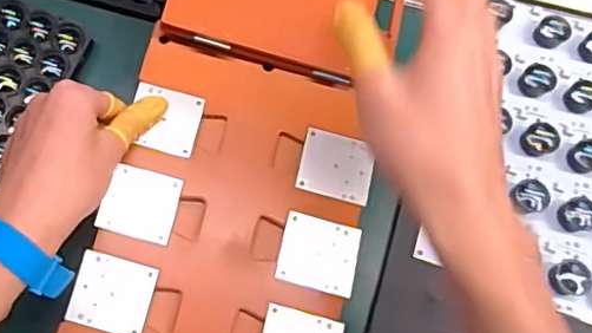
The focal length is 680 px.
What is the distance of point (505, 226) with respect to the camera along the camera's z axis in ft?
1.12

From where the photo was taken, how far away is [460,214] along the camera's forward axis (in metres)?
0.34

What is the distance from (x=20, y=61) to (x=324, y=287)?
260mm

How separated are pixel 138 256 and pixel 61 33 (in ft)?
0.57

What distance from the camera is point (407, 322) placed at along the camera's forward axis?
466mm

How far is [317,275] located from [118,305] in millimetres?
126

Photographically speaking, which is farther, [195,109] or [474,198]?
[195,109]

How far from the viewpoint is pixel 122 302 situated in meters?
0.41

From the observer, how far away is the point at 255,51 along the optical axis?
465 mm

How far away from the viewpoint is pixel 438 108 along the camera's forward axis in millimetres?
345

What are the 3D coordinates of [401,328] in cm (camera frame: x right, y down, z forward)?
(6.3, 10.3, 46.6)

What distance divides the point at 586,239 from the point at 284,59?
24.0 cm

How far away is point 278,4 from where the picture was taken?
1.561 feet

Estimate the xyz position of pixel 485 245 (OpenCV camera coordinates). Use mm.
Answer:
(83, 35, 337)

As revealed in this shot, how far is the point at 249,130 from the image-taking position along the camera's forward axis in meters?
0.46

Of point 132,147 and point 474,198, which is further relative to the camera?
point 132,147

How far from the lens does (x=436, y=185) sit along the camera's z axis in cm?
33.8

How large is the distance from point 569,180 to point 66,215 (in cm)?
35.2

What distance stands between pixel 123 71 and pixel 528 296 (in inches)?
12.10

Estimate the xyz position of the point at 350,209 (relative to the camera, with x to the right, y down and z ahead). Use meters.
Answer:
(0.032, 0.027, 0.462)

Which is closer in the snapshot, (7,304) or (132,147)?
(7,304)
